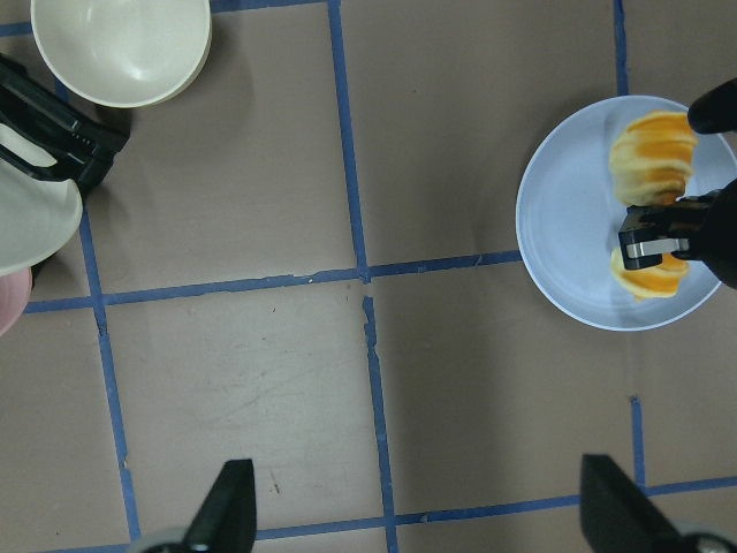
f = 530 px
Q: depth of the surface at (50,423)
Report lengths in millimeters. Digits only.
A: 494
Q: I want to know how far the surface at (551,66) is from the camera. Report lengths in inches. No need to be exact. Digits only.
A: 18
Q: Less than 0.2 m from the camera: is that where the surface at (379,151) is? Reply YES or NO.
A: NO
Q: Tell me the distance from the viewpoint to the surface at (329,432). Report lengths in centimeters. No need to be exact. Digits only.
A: 50
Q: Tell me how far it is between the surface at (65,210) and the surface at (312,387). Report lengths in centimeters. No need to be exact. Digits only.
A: 26
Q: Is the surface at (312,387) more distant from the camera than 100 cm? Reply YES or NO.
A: NO
